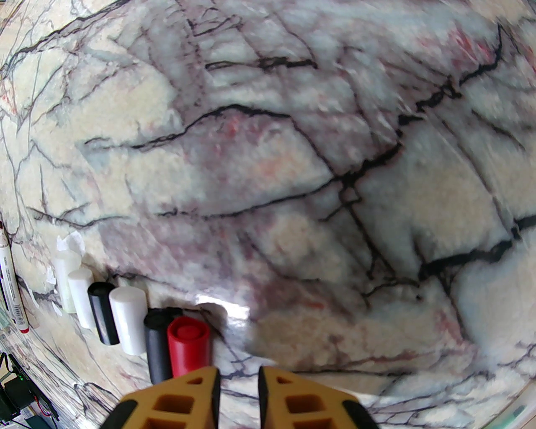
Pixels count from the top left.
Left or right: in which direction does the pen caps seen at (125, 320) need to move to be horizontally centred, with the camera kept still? right
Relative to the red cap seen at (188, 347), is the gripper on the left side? no
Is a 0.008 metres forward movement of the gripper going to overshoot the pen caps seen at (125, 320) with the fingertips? no
